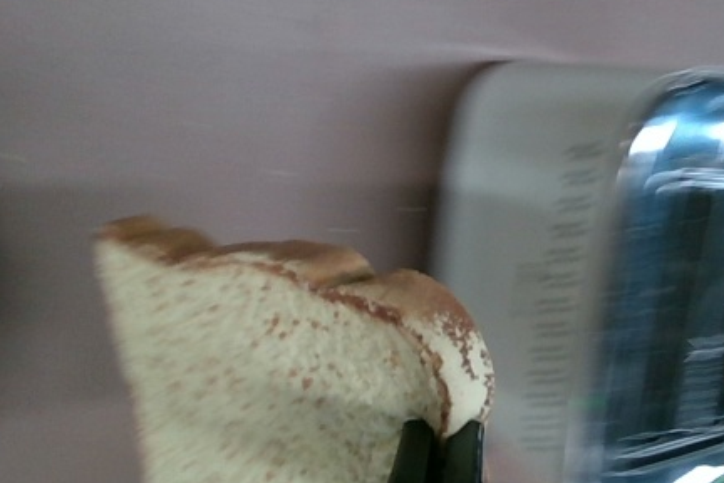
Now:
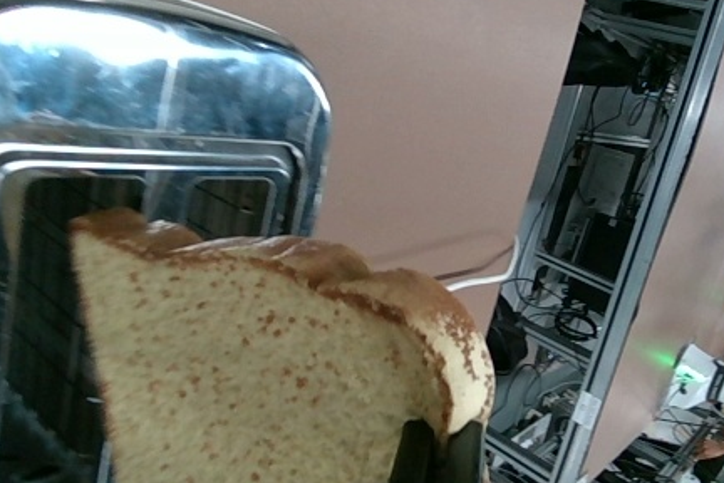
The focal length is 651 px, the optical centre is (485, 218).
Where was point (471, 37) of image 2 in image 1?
out of view
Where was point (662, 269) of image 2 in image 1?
out of view
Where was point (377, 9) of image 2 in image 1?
out of view
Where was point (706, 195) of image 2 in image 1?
out of view
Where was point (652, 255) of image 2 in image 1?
out of view
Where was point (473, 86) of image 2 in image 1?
out of view
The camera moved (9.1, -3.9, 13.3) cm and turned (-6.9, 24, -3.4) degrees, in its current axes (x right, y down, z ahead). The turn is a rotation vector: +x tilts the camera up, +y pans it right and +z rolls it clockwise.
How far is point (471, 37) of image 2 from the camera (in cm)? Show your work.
Same point in image 1: out of view, so can't triangulate
Depth by eye ≈ 60.9 cm
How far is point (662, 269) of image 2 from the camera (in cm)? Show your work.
Same point in image 1: out of view, so can't triangulate
Depth by eye ≈ 132.9 cm
